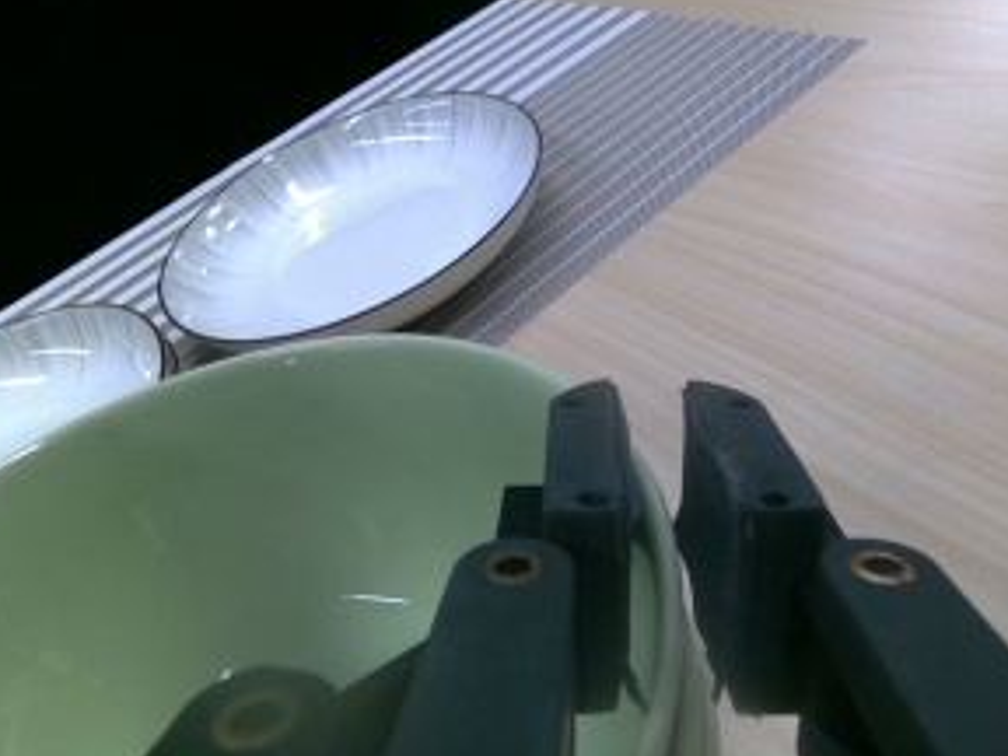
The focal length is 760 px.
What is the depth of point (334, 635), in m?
0.18
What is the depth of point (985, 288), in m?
0.25
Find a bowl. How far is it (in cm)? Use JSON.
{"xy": [351, 232], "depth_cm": 38.3}
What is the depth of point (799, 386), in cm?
23.9
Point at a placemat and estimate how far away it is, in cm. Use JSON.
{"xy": [649, 89], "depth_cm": 40.2}
